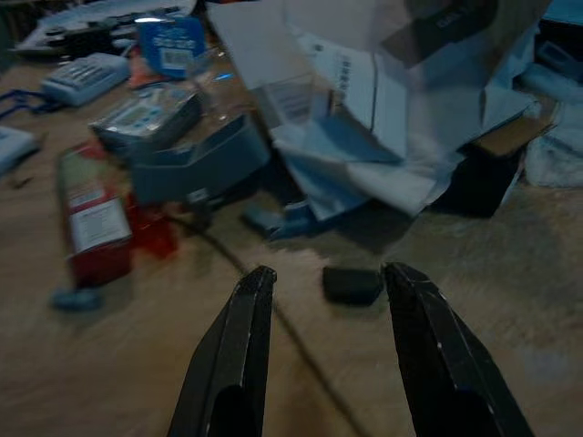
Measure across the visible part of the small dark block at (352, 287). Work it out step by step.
True size ~ 1.9 cm
Edge pixels: (351, 305), (354, 268)
Size in pixels = sqrt((354 - 351)**2 + (305 - 268)**2) = 37 px
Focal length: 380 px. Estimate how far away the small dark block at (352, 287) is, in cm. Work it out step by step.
Depth = focal length * true size / size in pixels = 380 * 1.9 / 37 = 19.5 cm
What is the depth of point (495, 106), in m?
0.223
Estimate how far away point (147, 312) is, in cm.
20.8
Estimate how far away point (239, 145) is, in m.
0.231
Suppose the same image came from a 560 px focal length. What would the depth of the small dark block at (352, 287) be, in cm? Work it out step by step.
Depth = focal length * true size / size in pixels = 560 * 1.9 / 37 = 28.8 cm
